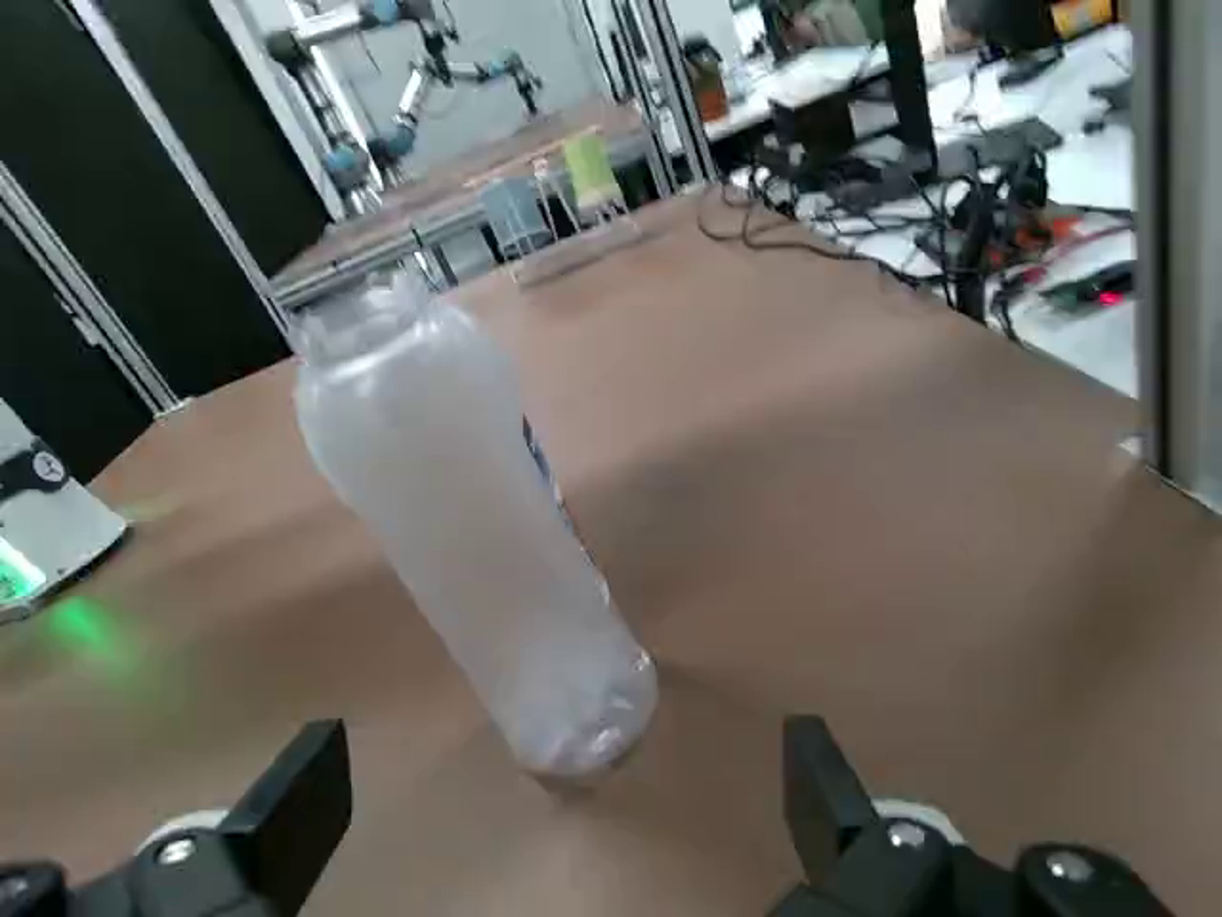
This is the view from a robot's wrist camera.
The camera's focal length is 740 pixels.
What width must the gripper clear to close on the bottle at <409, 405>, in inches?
2.9 inches.

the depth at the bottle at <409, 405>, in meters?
0.273 meters.

